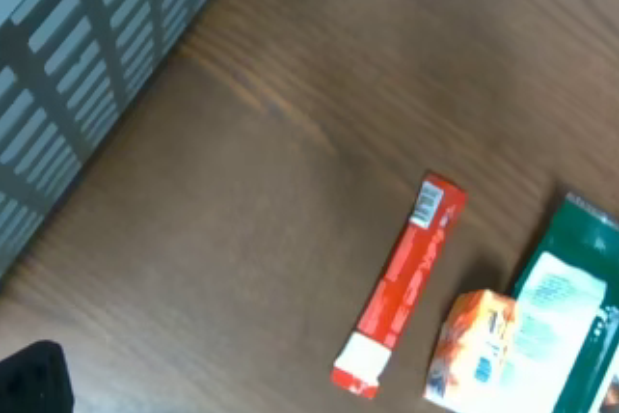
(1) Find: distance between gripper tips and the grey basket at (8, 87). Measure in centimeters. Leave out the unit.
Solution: 19.1
